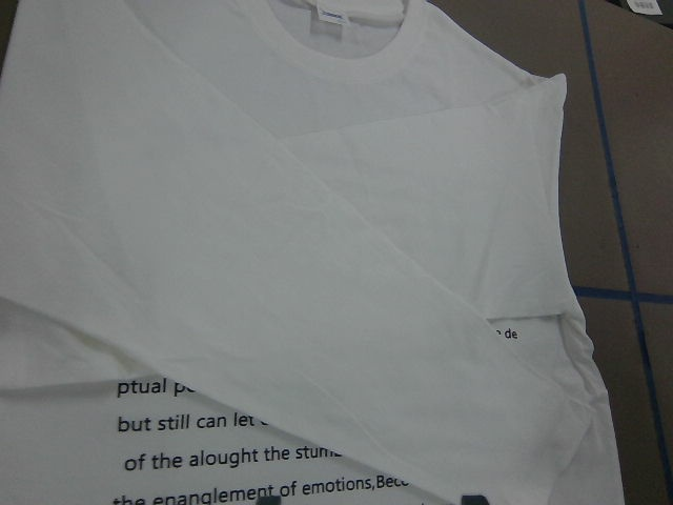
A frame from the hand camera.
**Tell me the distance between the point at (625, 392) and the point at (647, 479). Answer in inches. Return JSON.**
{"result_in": 3.1}

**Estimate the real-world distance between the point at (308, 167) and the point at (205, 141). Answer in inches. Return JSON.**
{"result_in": 3.2}

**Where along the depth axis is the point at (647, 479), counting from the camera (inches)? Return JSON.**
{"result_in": 17.7}

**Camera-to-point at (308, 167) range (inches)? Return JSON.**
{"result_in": 15.5}

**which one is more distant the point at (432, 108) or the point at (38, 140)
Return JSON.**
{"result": "point at (432, 108)"}

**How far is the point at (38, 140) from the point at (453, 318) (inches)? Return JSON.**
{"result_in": 13.0}

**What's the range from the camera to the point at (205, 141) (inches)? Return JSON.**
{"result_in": 14.4}

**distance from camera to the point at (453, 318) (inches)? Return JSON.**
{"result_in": 16.0}

